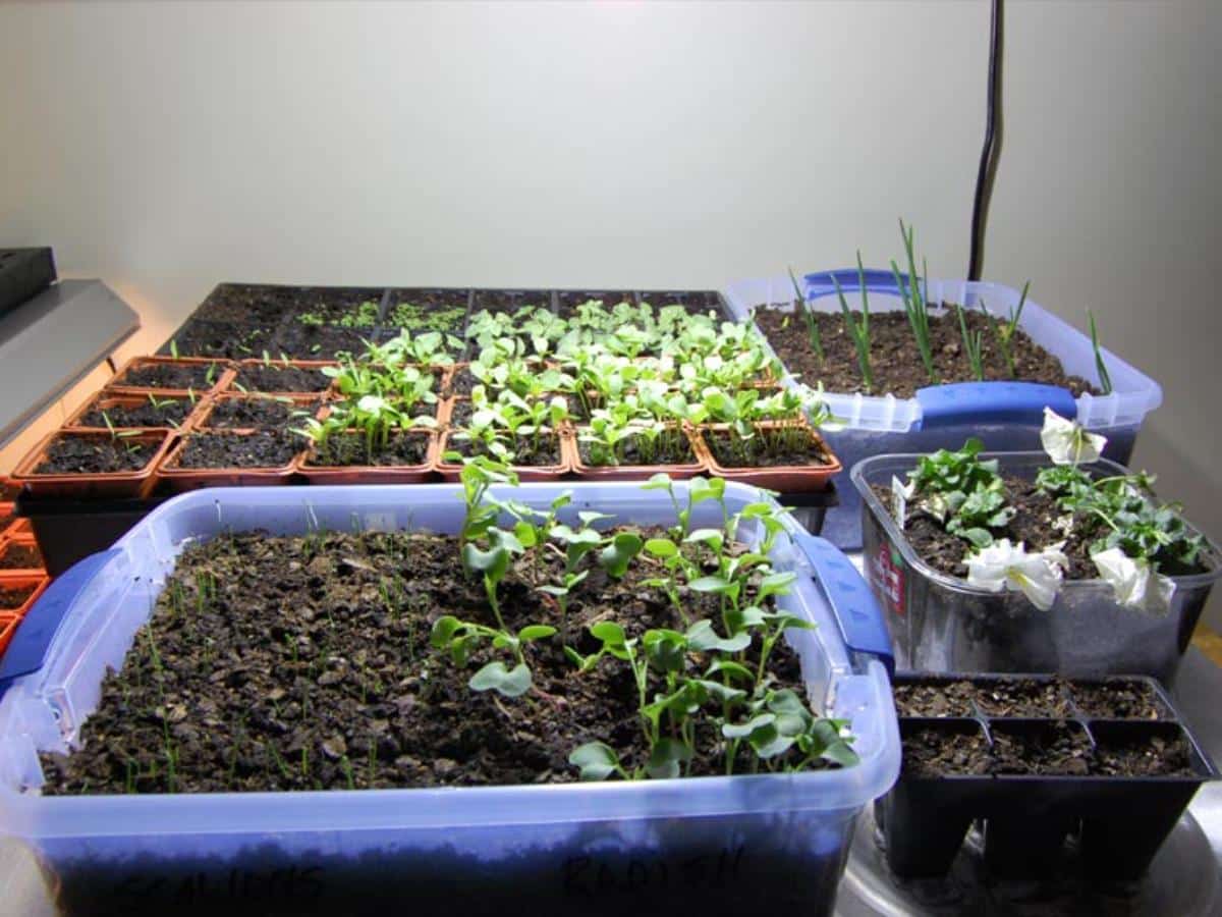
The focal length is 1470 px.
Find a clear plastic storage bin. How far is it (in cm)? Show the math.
Pixel: (957, 399)
Edge pixels: (729, 308), (1155, 408)
Span in the image = √((1155 − 729)² + (408 − 308)²) = 438 px
Physical span ≈ 32.9 cm
Distance = focal length × physical span / span in the image = 1470 × 32.9 / 438 = 110.4 cm
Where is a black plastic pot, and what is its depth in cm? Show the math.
Pixel: (1038, 797)
Edge pixels: (876, 805), (1216, 775)
Span in the image = √((1216 − 876)² + (805 − 775)²) = 341 px
Physical span ≈ 19.2 cm
Distance = focal length × physical span / span in the image = 1470 × 19.2 / 341 = 82.8 cm
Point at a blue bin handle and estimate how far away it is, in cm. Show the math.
Pixel: (991, 403)
Edge pixels: (921, 406), (1075, 401)
Span in the image = √((1075 − 921)² + (406 − 401)²) = 154 px
Physical span ≈ 11.4 cm
Distance = focal length × physical span / span in the image = 1470 × 11.4 / 154 = 108.8 cm
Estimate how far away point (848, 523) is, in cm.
110.9
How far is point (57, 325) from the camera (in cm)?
122.3
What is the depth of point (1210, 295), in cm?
149.0
